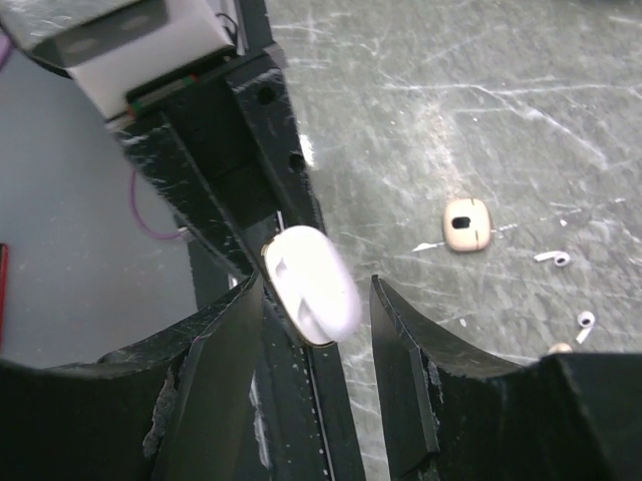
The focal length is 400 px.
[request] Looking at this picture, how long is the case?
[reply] Approximately 55mm
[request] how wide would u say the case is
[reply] Approximately 33mm
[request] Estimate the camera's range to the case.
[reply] Approximately 172mm
